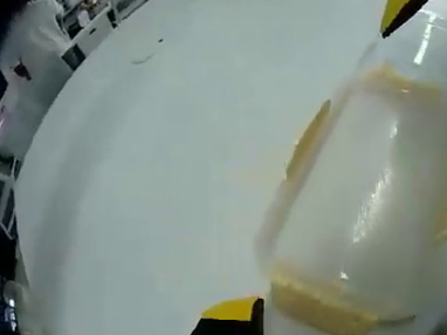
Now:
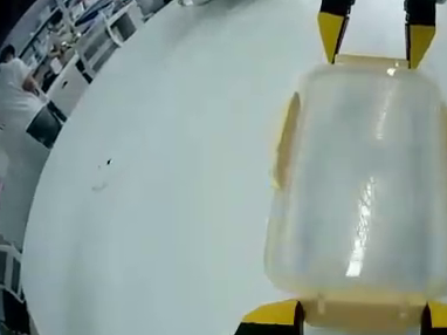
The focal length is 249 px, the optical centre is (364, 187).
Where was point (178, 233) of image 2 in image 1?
[235, 65]
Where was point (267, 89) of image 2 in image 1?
out of view
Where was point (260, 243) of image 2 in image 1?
[324, 66]
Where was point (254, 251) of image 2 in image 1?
[317, 71]
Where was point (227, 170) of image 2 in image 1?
[297, 30]
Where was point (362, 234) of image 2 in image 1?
[426, 47]
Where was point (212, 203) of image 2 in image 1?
[279, 46]
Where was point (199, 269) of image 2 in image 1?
[251, 85]
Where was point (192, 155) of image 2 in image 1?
[261, 24]
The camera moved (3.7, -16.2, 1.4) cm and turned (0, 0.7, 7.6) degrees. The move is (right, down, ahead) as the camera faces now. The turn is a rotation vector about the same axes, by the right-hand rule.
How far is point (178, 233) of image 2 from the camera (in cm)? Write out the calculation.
Match in image 1: (235, 65)
Lens distortion: too large to triangulate
Depth ~ 20.6 cm
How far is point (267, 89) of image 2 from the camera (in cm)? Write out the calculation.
Match in image 1: out of view, so can't triangulate
Depth ~ 29.0 cm
